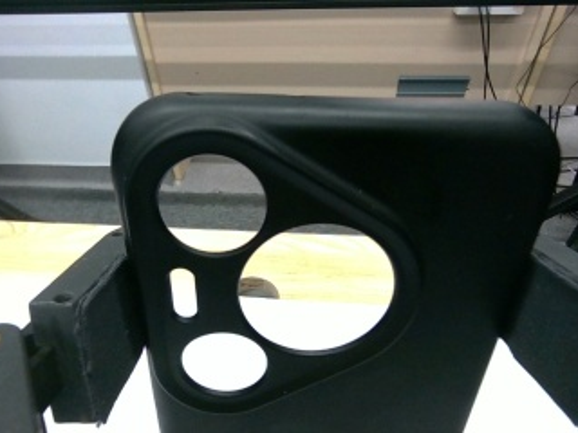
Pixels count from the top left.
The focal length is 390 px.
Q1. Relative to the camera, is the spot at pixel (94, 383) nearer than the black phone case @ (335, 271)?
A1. Yes

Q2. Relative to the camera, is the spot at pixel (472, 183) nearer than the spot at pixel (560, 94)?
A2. Yes

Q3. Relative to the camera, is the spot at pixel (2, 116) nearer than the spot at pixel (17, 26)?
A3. No

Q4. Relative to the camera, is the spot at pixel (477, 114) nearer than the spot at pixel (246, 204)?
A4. Yes

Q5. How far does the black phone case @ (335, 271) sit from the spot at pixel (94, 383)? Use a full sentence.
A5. As the crow flies, the spot at pixel (94, 383) to the black phone case @ (335, 271) is 286 mm.

